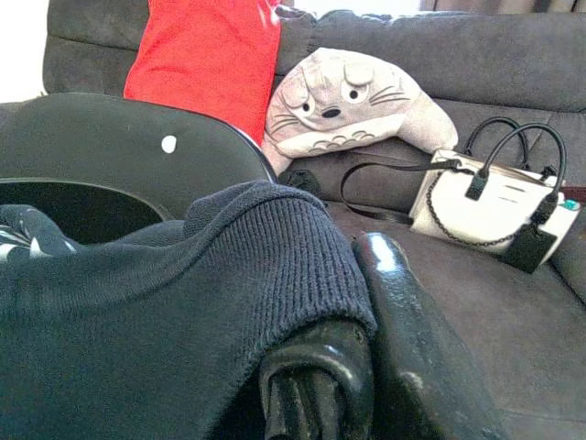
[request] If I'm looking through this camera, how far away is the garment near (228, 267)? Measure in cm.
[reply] 8.4
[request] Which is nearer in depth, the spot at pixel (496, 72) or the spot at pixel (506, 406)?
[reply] spot at pixel (506, 406)
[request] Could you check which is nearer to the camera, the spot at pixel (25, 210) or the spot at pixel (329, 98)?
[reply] spot at pixel (25, 210)
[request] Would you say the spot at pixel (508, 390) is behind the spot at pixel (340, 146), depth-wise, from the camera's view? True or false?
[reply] False.
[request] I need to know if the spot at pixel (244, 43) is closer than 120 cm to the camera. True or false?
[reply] True.
